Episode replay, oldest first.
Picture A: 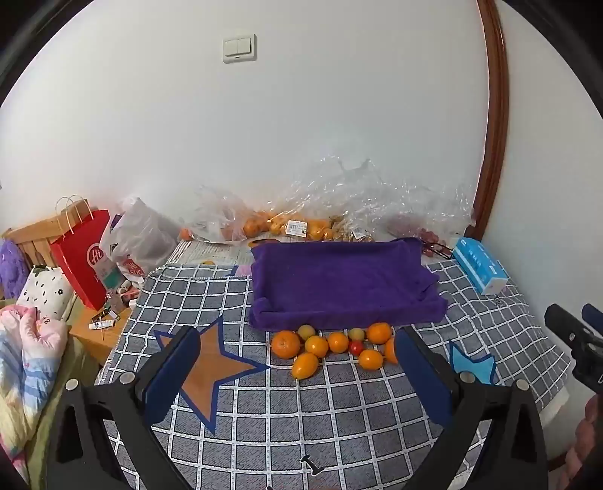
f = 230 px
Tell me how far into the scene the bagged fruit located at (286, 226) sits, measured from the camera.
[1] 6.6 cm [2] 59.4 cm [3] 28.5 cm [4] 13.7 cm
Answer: 2
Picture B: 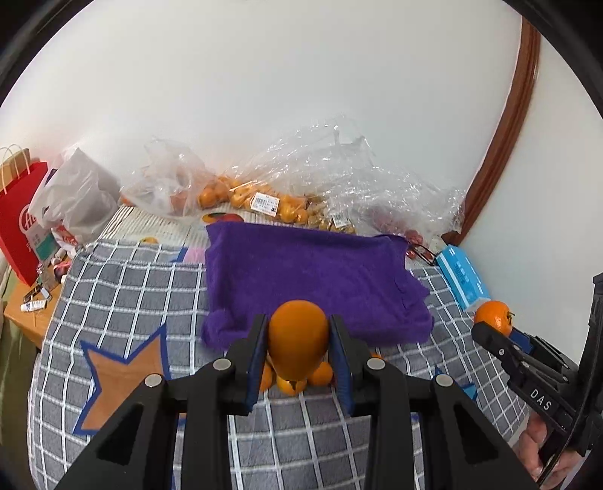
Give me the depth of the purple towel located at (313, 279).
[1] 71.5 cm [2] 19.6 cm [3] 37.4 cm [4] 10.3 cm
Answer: 3
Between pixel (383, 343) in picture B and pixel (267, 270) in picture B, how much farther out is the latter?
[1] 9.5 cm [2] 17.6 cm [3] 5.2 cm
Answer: 3
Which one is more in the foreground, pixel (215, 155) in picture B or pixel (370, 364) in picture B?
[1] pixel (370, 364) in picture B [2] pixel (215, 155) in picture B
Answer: 1
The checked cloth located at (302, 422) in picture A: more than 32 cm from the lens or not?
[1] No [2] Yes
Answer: 1
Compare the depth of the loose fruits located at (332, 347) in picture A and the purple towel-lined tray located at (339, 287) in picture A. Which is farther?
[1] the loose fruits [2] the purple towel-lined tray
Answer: 2
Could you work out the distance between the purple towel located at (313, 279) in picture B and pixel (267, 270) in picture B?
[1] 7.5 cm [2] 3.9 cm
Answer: 1
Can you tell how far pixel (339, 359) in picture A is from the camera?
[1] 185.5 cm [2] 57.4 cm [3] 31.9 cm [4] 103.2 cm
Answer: 3
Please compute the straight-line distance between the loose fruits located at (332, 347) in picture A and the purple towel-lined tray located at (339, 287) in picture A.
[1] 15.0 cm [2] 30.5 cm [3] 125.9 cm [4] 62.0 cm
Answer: 1
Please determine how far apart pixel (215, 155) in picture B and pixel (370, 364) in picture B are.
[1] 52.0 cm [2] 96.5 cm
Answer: 1
